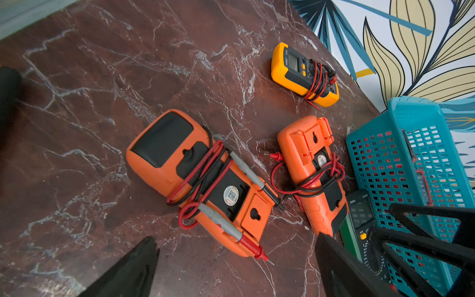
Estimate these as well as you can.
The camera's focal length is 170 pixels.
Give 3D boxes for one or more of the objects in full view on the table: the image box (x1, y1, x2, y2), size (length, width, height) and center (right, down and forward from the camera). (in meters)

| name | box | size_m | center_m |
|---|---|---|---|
| orange multimeter | [126, 110, 276, 257] | [0.163, 0.074, 0.050] | [-0.035, 0.038, 0.191] |

